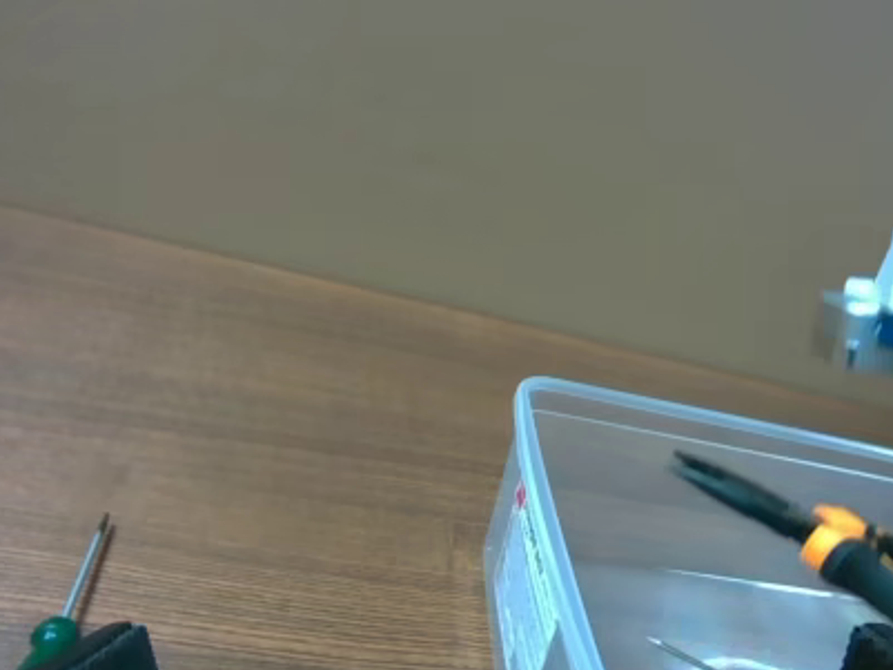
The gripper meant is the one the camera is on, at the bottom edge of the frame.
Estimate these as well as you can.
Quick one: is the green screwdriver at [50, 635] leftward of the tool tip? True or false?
True.

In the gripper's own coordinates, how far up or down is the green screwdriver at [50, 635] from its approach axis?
Down: 113 mm.

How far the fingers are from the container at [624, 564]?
311 mm.

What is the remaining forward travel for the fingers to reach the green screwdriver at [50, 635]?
120 mm.

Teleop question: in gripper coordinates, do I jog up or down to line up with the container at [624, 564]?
Down.

